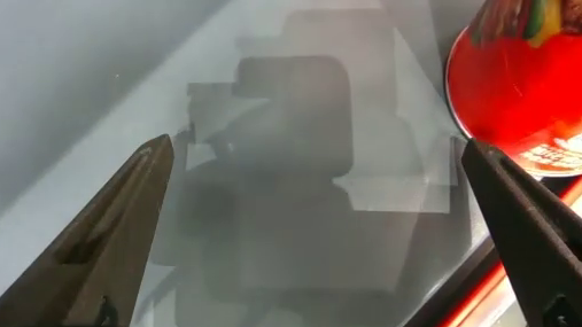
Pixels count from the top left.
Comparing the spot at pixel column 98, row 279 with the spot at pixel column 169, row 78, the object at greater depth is the spot at pixel column 169, row 78.
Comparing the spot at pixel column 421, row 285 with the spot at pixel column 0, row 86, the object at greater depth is the spot at pixel column 0, row 86.
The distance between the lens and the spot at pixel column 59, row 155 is 159 mm.
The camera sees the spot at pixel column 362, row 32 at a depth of 152 mm.
